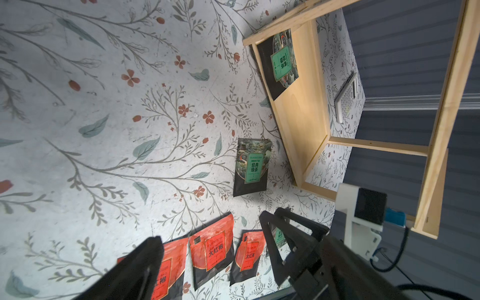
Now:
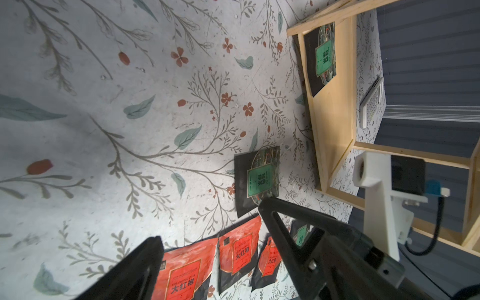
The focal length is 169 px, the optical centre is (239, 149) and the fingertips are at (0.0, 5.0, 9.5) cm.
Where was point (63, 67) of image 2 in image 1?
[15, 99]
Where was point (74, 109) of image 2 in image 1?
[29, 134]
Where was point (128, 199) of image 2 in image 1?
[91, 208]
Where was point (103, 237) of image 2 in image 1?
[68, 244]
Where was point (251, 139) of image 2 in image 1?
[215, 144]
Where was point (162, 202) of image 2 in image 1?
[126, 208]
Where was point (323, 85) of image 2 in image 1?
[284, 88]
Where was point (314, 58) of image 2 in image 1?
[270, 65]
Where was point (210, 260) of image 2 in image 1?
[182, 258]
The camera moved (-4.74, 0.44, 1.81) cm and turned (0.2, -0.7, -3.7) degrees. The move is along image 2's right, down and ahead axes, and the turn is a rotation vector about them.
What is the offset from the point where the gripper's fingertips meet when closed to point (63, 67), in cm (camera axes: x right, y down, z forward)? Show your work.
In image 1: (15, 99)
Lens distortion: small
With the camera's turn undone = (15, 99) rotated by (-0.2, 0.7, 3.7) degrees = (24, 86)
Disparity in x = 24 − 63 = -39 px
Pixels from centre = 24 − 239 = -215 px
Depth = (focal length × move right − pixels from centre × move ahead) ÷ disparity = (169 × (-4.74) − (-215) × 1.81) ÷ (-39) = (-801.06 − (-389.15)) ÷ (-39) = -411.91 ÷ (-39) = 10.6 cm
Right of the camera ≈ -11.1 cm
Down from the camera ≈ -4.9 cm
From the fingertips = (right, down, depth) − fingertips = (-11.1, -4.9, 10.6) − (0.0, 5.0, 9.5) = (-11.1, -9.9, 1.1) cm
Would the fingertips close on that exact spot? no
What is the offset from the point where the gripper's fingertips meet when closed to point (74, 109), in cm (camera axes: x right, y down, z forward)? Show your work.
In image 1: (29, 134)
Lens distortion: small
With the camera's turn undone = (29, 134) rotated by (-0.2, 0.7, 3.7) degrees = (36, 122)
Disparity in x = 36 − 74 = -38 px
Pixels from centre = 36 − 239 = -203 px
Depth = (focal length × move right − pixels from centre × move ahead) ÷ disparity = (169 × (-4.74) − (-203) × 1.81) ÷ (-38) = (-801.06 − (-367.43)) ÷ (-38) = -433.63 ÷ (-38) = 11.4 cm
Right of the camera = (x − centre x) × depth ÷ focal length = (74 − 239) × 11.4 ÷ 169 = -11.1 cm
Down from the camera = (y − centre y) × depth ÷ focal length = (109 − 149) × 11.4 ÷ 169 = -2.7 cm
From the fingertips = (right, down, depth) − fingertips = (-11.1, -2.7, 11.4) − (0.0, 5.0, 9.5) = (-11.1, -7.7, 1.9) cm
Would the fingertips close on that exact spot? no
